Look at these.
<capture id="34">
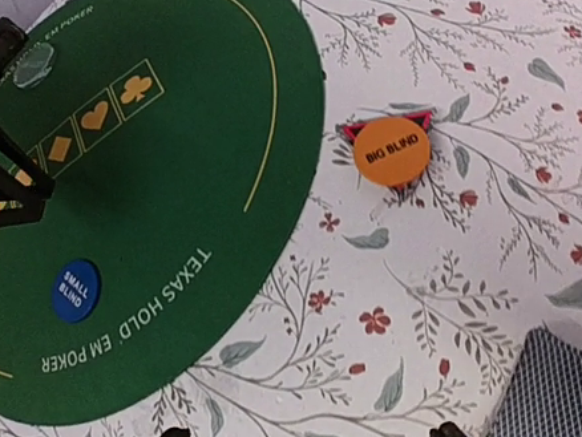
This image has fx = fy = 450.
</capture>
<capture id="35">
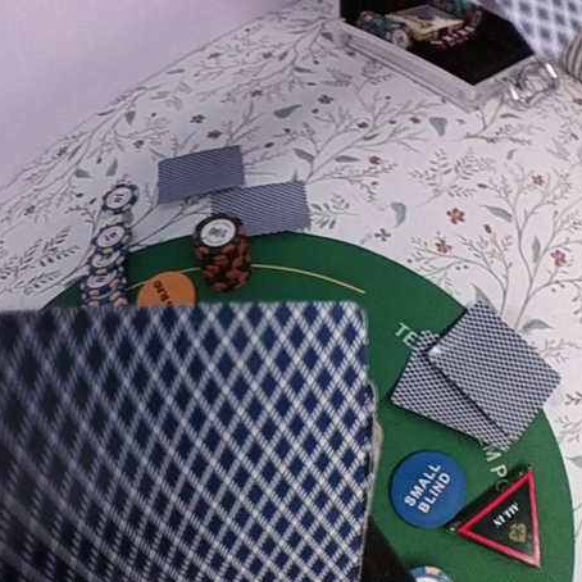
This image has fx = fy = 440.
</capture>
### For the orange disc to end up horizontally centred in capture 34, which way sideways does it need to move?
Left

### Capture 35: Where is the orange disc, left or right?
Left

